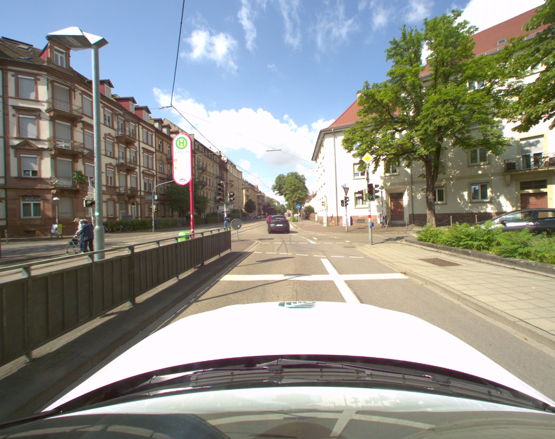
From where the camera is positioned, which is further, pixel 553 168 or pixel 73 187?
pixel 73 187

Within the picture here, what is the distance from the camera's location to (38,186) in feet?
76.5

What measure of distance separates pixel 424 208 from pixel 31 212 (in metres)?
36.6

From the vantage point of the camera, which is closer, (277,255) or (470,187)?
(277,255)

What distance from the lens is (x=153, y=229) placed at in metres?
27.8

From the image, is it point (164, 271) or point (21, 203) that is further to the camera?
point (21, 203)

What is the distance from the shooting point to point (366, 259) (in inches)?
301

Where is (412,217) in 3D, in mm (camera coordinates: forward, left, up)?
(20812, -12723, 202)

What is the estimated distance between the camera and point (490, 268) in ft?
17.5

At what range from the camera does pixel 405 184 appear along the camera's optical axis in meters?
21.0

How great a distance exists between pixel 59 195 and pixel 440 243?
31801 mm

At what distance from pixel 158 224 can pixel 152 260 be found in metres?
31.2

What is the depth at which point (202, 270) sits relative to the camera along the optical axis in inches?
246

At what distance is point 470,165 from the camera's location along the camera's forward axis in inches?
706

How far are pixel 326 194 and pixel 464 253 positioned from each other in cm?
1851

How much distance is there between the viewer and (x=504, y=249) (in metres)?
6.17

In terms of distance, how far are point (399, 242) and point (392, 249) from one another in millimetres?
2638

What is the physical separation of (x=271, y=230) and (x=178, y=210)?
24.7 metres

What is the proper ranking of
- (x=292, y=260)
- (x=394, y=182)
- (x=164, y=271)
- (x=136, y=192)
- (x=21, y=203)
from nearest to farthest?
(x=164, y=271) → (x=292, y=260) → (x=394, y=182) → (x=21, y=203) → (x=136, y=192)

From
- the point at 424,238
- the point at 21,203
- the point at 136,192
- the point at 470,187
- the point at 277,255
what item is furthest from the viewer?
the point at 136,192

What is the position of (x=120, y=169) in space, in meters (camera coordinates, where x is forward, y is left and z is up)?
(30.65, 19.64, 6.29)

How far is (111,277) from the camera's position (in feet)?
11.6

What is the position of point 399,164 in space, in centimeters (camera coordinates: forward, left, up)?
(2124, -1182, 523)
